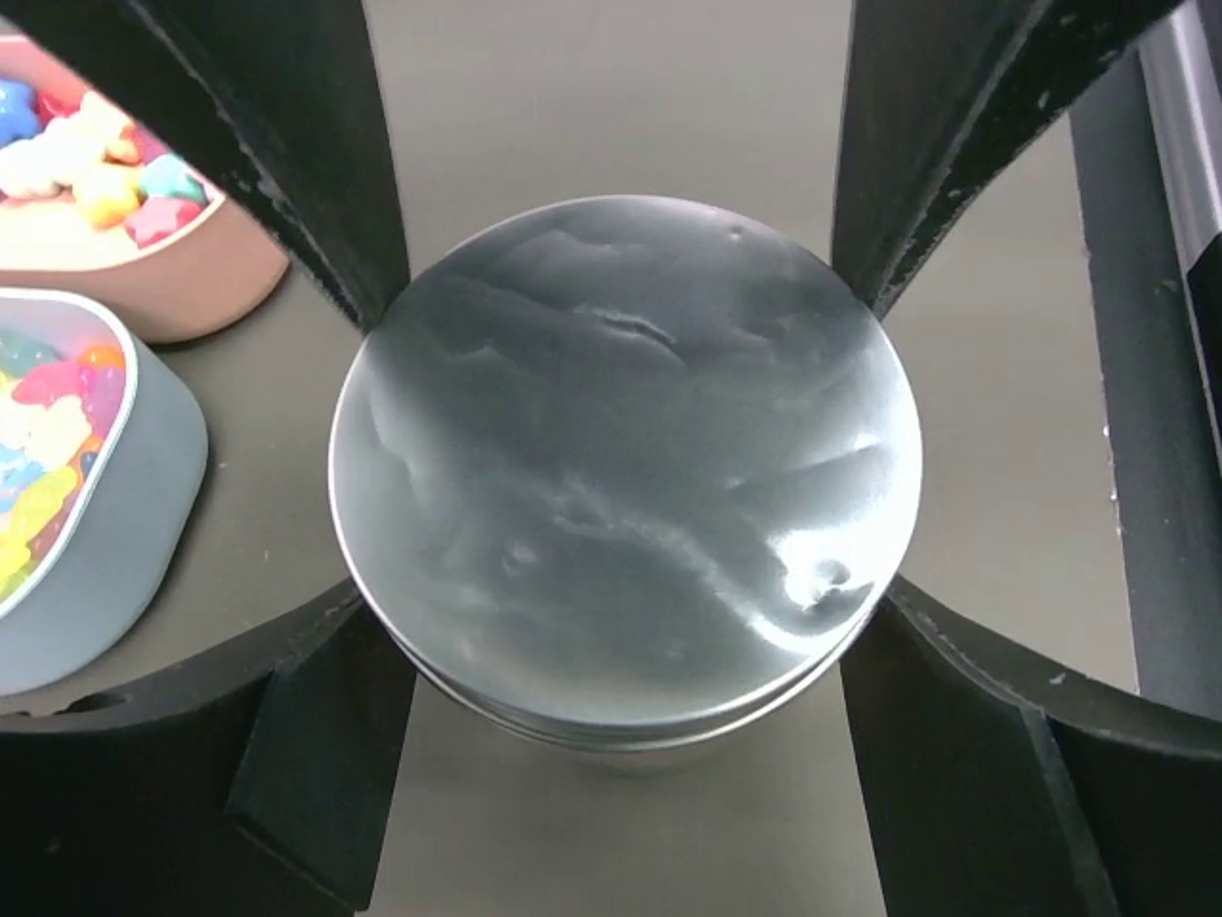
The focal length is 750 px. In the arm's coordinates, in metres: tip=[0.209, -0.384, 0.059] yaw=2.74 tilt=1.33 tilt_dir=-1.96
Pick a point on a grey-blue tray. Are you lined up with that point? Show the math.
Grey-blue tray: at (142, 507)
Where the gripper would land if lowered straight down: (625, 555)
Gap right in the picture ≈ -0.128 m
Gap up in the picture ≈ 0.025 m
Picture right, in the arm's axes = (cos(yaw), sin(yaw)) = (cos(2.74), sin(2.74)) = (-0.920, 0.391)
Picture up, in the arm's axes = (-sin(yaw), cos(yaw)) = (-0.391, -0.920)
Move = gap right × picture right + gap up × picture up = -0.128 × (-0.920, 0.391) + 0.025 × (-0.391, -0.920) = (0.108, -0.073) m
New position = tip + move = (0.209, -0.384) + (0.108, -0.073) = (0.317, -0.457) m
Distance to move = √(0.108² + (-0.073)²) = 0.130 m
Lined up (within 0.02 m)? 0.130 ≥ 0.02, so no
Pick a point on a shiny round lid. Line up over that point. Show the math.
Shiny round lid: at (621, 469)
Where the gripper would land if lowered straight down: (625, 555)
Gap right in the picture ≈ 0.005 m
Gap up in the picture ≈ -0.007 m (measured parallel to the ground, though from here the point appears above the landing spot)
Picture right, in the arm's axes = (cos(yaw), sin(yaw)) = (cos(2.74), sin(2.74)) = (-0.920, 0.391)
Picture up, in the arm's axes = (-sin(yaw), cos(yaw)) = (-0.391, -0.920)
Move = gap right × picture right + gap up × picture up = 0.005 × (-0.920, 0.391) + (-0.007) × (-0.391, -0.920) = (-0.002, 0.008) m
New position = tip + move = (0.209, -0.384) + (-0.002, 0.008) = (0.207, -0.376) m
Distance to move = √((-0.002)² + 0.008²) = 0.008 m
Lined up already (within 0.02 m)? 0.008 < 0.02, so yes
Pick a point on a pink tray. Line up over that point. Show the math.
Pink tray: at (201, 287)
Where the gripper would land if lowered straight down: (625, 555)
Gap right in the picture ≈ -0.132 m
Gap up in the picture ≈ 0.097 m
Picture right, in the arm's axes = (cos(yaw), sin(yaw)) = (cos(2.74), sin(2.74)) = (-0.920, 0.391)
Picture up, in the arm's axes = (-sin(yaw), cos(yaw)) = (-0.391, -0.920)
Move = gap right × picture right + gap up × picture up = -0.132 × (-0.920, 0.391) + 0.097 × (-0.391, -0.920) = (0.084, -0.141) m
New position = tip + move = (0.209, -0.384) + (0.084, -0.141) = (0.293, -0.525) m
Distance to move = √(0.084² + (-0.141)²) = 0.164 m
Lined up already (within 0.02 m)? 0.164 ≥ 0.02, so no
